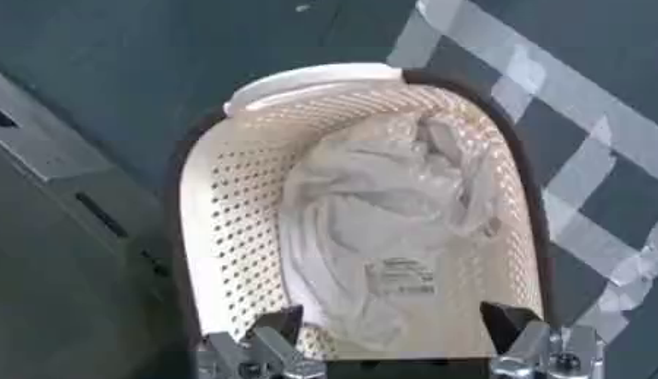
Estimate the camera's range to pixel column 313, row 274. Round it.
47 centimeters.

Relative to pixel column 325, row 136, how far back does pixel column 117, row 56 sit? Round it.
16 centimeters.

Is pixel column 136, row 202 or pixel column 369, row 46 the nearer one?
Pixel column 369, row 46.

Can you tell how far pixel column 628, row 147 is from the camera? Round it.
41 centimeters.

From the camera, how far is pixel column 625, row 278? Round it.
42 centimeters.

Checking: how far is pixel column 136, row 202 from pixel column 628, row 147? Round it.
53 centimeters.

